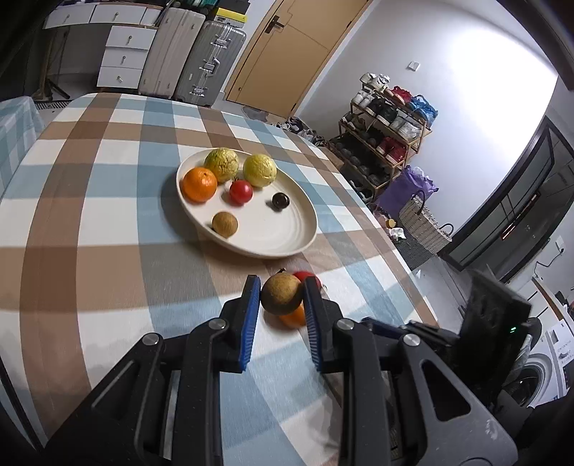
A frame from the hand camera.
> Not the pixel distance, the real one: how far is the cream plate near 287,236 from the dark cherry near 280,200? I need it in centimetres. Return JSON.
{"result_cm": 6}
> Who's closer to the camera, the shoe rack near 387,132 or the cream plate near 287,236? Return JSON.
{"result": "cream plate"}
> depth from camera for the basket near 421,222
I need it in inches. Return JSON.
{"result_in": 42}
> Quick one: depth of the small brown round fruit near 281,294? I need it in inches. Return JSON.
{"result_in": 5}
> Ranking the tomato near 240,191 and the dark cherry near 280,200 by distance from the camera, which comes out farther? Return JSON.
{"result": "dark cherry"}
